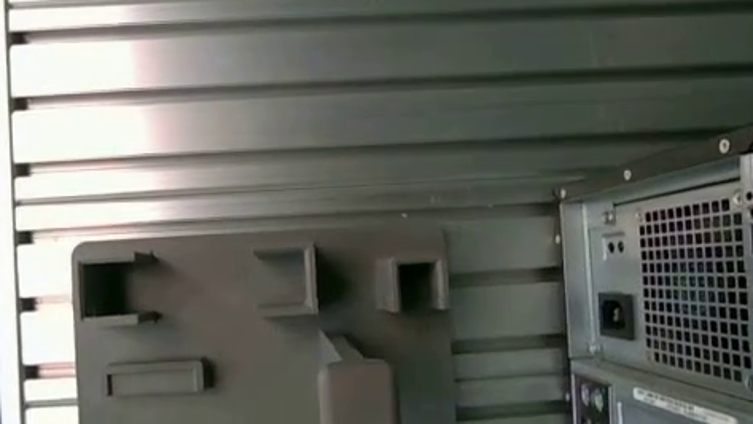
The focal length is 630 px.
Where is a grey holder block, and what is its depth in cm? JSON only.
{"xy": [413, 286], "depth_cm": 35.7}
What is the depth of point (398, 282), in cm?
32.9
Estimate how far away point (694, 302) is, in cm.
27.1
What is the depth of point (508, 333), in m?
0.375
